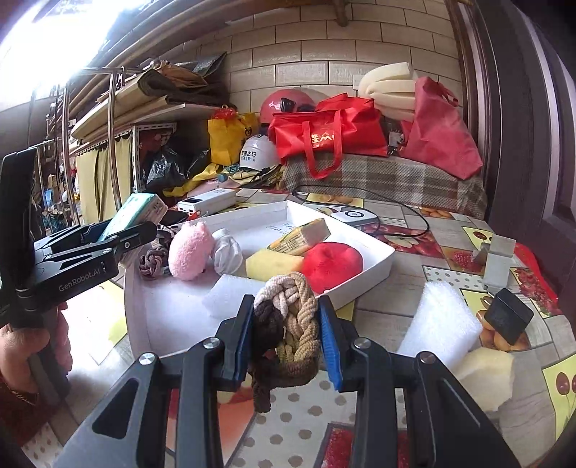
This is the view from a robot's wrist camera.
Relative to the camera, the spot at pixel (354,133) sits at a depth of 24 inches.
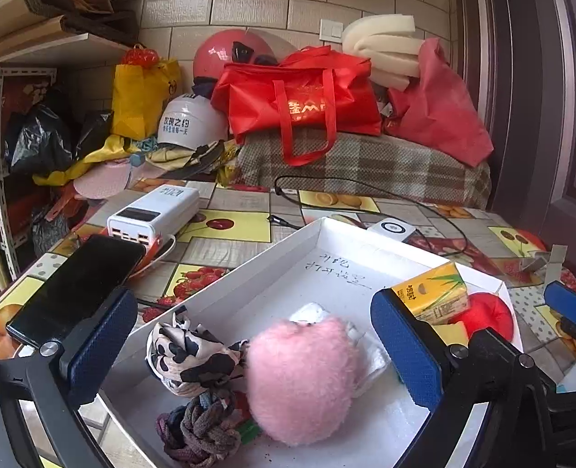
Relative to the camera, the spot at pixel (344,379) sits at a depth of 5 inches.
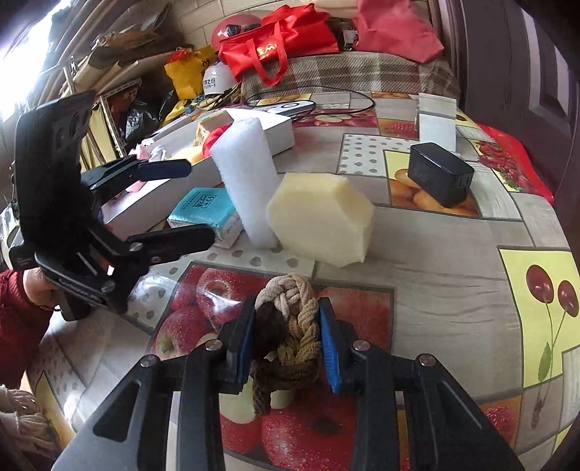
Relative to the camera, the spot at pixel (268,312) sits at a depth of 4 inches.
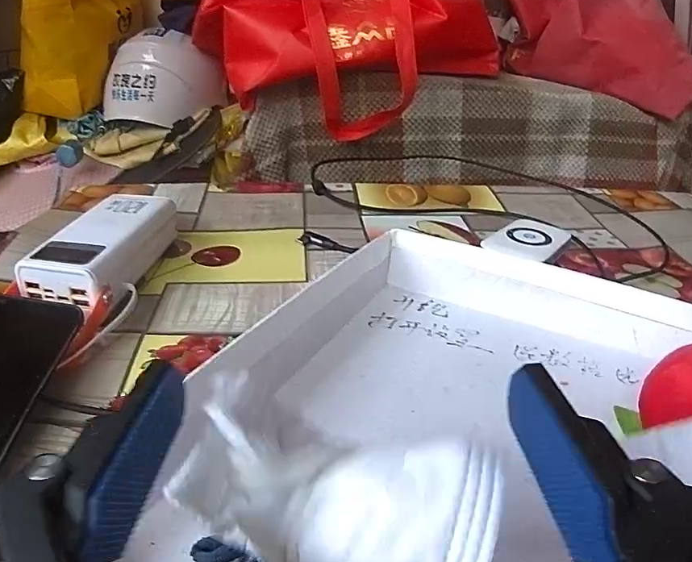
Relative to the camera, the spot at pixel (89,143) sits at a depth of 26 inches.
